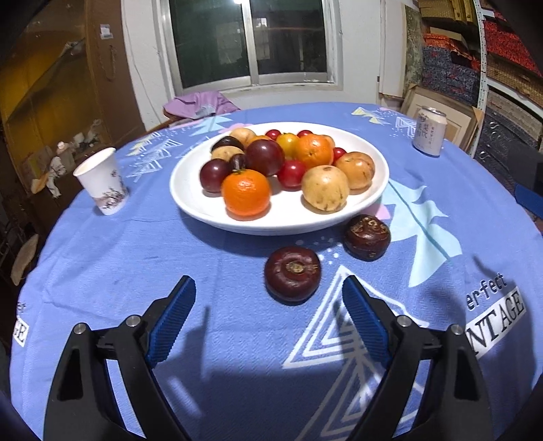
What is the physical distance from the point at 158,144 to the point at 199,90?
1.06 metres

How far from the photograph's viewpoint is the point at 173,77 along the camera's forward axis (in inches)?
41.95

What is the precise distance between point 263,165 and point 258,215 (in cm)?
4.8

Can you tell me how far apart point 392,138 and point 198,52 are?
1389 millimetres

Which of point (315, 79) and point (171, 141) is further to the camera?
point (315, 79)

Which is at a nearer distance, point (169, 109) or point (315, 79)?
point (169, 109)

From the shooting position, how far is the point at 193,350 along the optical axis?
11.8 cm

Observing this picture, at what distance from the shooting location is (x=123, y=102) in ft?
2.85

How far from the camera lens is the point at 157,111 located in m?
1.11

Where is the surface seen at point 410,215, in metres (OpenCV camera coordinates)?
(0.156, -0.009, 0.191)

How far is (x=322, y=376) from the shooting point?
10.1cm

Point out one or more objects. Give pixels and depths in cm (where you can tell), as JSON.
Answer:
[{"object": "white plate", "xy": [203, 207]}, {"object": "paper cup", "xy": [101, 183], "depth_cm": 21.3}, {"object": "drink can", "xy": [428, 130], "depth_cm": 26.9}]

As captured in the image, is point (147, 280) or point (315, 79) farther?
point (315, 79)

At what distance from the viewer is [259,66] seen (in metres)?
1.10

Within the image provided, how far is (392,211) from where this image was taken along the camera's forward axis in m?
0.20

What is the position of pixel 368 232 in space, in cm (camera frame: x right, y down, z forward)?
(8.0, 0.7, 15.3)

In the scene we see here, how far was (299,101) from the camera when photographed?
119.4 centimetres

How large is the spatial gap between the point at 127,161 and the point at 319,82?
1319mm
